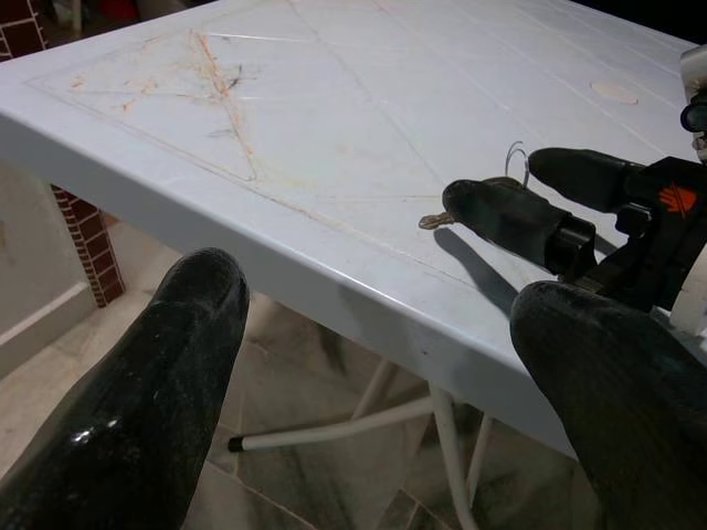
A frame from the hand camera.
distance from camera to the point at (358, 180):
10.4 inches
the point at (285, 340) z distance from camera:
38.2 inches
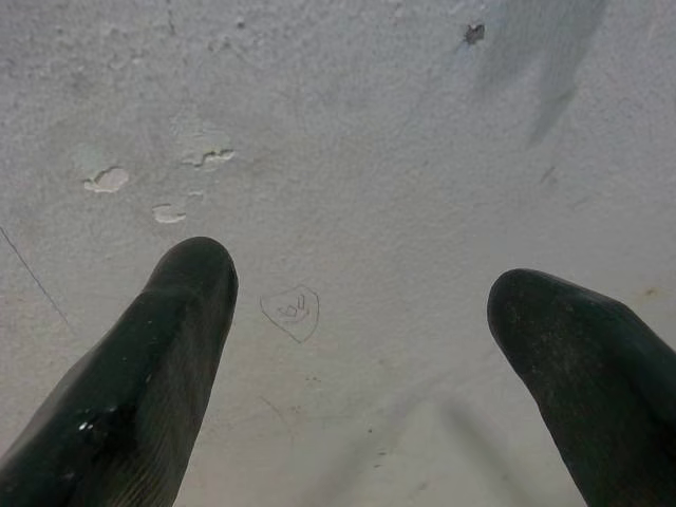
distance from camera to the point at (145, 232):
6.6 inches
the point at (70, 236) z distance from camera:
6.3 inches
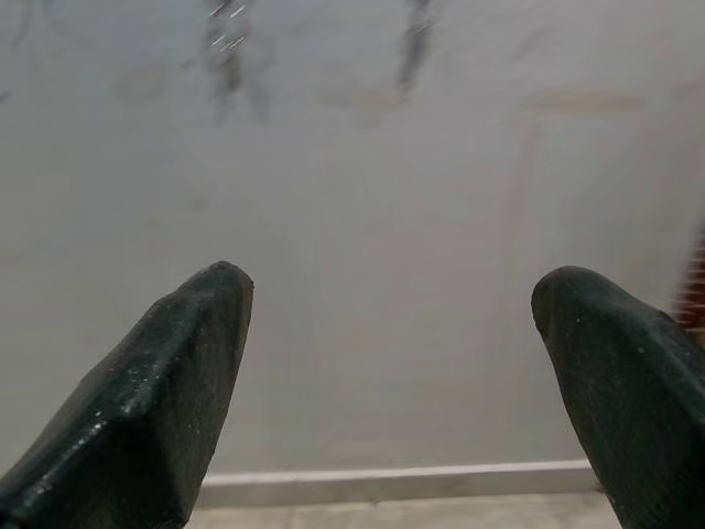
distance from camera to the point at (122, 364):
2.4 inches
the point at (186, 304) z distance from camera:
2.9 inches
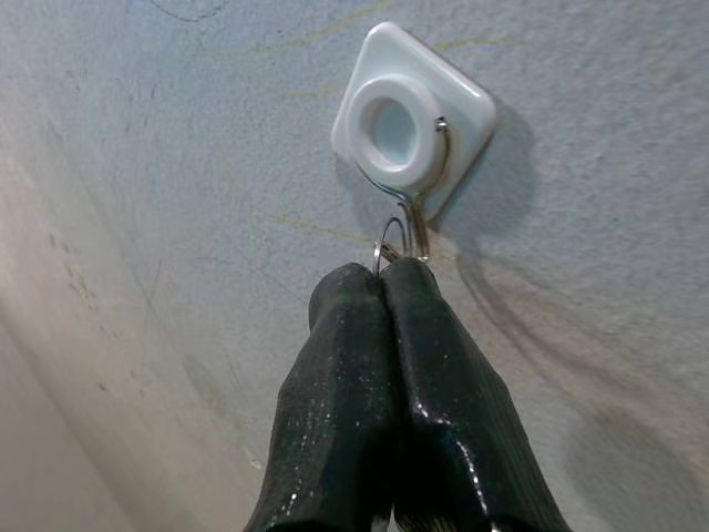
distance from camera to the point at (595, 481):
5.3 inches
the point at (324, 123) z distance from camera:
5.6 inches
